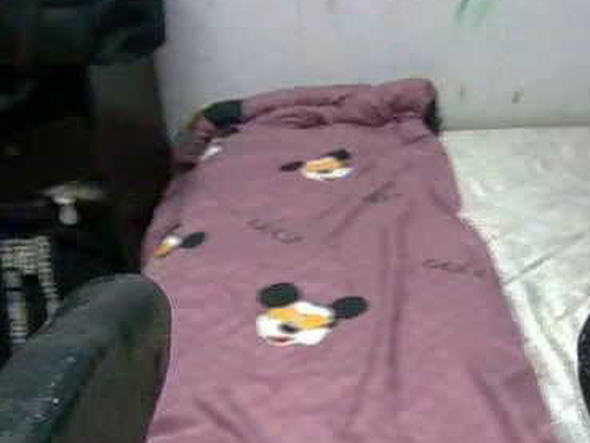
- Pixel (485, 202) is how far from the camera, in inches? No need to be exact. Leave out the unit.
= 42
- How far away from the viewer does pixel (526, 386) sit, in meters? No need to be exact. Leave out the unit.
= 0.60
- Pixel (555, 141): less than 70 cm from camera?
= no
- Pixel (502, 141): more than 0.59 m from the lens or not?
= yes
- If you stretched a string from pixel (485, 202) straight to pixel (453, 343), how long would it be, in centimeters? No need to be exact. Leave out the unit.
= 46
